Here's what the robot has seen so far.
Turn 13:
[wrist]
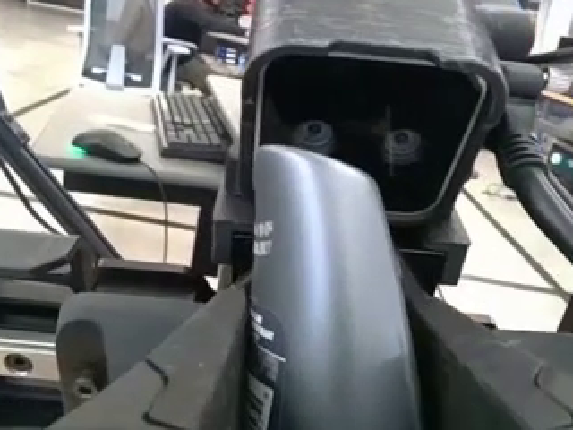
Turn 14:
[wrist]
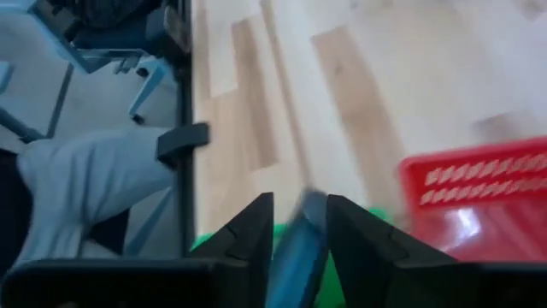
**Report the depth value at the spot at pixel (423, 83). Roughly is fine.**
23 centimeters.

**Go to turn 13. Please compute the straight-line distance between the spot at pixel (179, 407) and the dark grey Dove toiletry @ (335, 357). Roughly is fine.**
2 centimeters.

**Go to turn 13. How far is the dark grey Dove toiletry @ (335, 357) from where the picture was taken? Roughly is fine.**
8 centimeters.

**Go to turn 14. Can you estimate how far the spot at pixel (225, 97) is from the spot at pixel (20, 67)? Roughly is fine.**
312 centimeters.

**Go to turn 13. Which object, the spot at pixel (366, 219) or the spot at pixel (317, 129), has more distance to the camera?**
The spot at pixel (317, 129).

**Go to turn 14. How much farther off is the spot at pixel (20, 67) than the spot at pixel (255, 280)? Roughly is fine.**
235 centimeters.

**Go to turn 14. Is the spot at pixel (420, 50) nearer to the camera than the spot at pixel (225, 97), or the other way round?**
The spot at pixel (420, 50).

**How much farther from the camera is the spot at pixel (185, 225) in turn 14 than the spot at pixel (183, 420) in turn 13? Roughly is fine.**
18 centimeters.

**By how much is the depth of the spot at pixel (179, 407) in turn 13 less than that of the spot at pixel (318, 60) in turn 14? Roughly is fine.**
22 centimeters.

